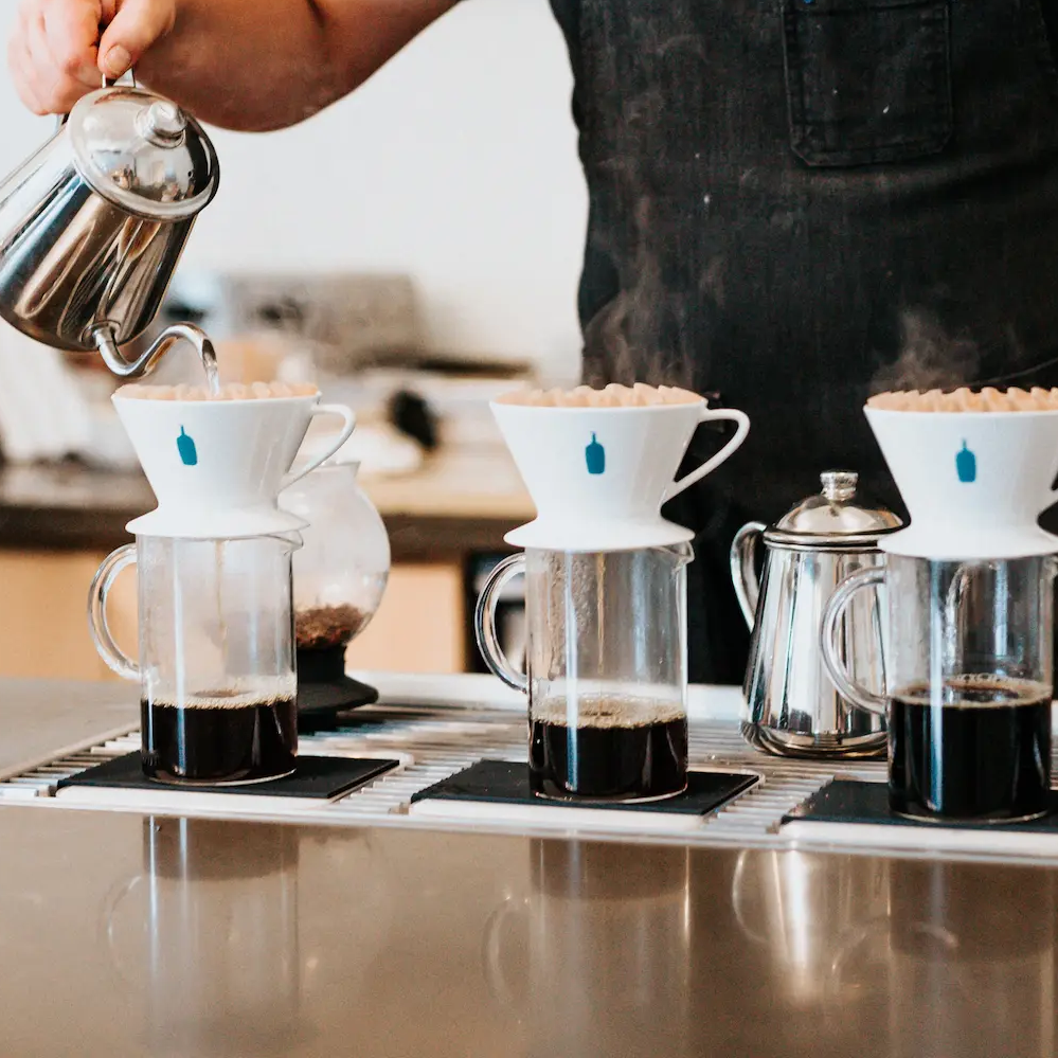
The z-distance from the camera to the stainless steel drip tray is 1.67 m.
